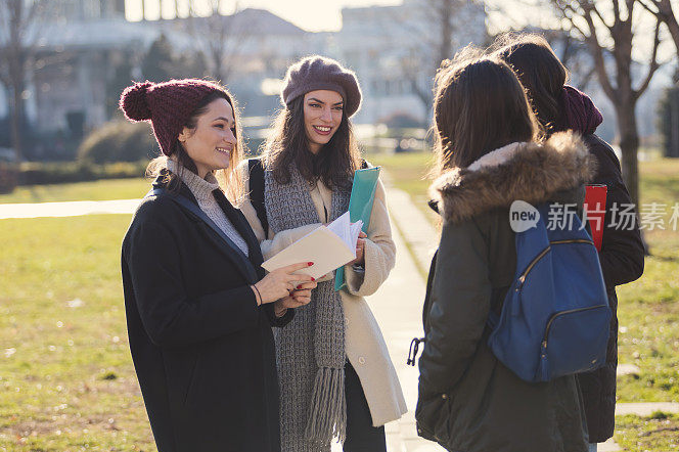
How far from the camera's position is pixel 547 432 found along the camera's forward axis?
2.45m

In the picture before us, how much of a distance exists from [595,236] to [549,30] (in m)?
13.1

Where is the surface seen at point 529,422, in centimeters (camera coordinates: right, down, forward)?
(54, 56, 245)

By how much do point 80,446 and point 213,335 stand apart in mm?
2978

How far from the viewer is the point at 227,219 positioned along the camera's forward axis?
3036 millimetres

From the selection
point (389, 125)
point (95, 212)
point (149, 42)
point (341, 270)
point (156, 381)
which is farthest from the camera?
point (389, 125)

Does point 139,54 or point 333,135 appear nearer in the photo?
point 333,135

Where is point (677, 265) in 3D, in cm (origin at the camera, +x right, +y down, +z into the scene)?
(436, 51, 1113)

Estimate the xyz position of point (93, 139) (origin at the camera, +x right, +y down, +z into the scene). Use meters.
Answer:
(-9.90, -3.48, 34.29)

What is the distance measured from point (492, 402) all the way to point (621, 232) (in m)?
0.86

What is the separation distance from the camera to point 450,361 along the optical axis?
2.46 m

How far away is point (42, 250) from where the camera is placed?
47.0 ft

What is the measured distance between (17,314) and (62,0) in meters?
47.3

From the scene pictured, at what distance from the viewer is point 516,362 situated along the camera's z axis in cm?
239

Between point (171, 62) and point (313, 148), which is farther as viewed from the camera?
point (171, 62)

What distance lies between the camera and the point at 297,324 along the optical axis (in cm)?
335

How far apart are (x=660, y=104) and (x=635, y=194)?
24.7 m

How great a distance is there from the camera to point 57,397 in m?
6.30

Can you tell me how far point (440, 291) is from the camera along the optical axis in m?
2.46

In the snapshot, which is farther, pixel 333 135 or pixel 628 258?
pixel 333 135

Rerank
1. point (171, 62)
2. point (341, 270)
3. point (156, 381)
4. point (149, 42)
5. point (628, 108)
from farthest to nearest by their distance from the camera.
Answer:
point (149, 42) → point (171, 62) → point (628, 108) → point (341, 270) → point (156, 381)

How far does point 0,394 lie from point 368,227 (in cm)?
403

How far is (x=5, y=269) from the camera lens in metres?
12.5
